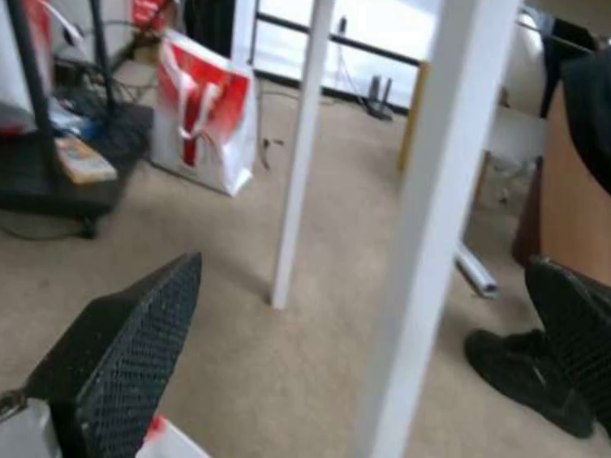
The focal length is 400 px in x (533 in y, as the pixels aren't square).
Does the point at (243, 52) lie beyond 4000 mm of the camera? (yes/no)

No

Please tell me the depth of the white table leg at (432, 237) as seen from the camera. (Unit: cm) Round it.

Around 22 cm.

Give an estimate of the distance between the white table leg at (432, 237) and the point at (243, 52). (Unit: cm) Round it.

About 277 cm, straight-line.

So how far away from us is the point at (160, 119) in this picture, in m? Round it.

Its depth is about 1.28 m.

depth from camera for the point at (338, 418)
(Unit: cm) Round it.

I'd say 68 cm.

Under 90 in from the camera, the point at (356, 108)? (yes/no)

No

